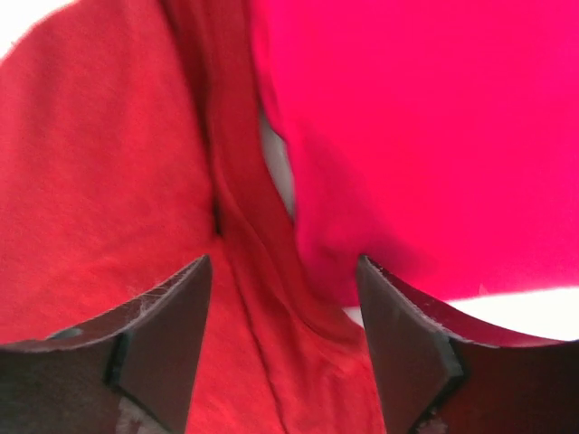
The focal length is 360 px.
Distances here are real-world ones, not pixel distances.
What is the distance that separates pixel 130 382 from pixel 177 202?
3.86 inches

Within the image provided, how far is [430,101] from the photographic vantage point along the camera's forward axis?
5.75 inches

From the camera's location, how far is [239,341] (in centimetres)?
17.3

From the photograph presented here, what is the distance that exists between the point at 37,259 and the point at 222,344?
4.14 inches

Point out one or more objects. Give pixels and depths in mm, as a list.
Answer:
- dark red t-shirt (109,199): 172 mm
- folded crimson-pink t-shirt (425,136): 150 mm

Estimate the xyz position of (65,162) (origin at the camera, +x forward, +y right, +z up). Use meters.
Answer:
(0.174, -0.110, 0.028)

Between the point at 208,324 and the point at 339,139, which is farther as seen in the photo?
the point at 208,324

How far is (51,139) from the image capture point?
0.173 m

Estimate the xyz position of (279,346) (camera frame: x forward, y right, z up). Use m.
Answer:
(0.171, -0.004, -0.063)

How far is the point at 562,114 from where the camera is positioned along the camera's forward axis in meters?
0.136

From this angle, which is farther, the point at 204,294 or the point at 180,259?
the point at 180,259

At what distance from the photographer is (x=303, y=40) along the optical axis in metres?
0.146

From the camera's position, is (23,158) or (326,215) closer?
(326,215)

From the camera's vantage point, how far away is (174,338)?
0.101 meters

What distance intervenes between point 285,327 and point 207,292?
0.157 ft

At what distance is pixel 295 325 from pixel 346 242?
0.048 m

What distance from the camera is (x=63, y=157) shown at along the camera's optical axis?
6.82 inches

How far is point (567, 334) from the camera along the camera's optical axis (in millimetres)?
163
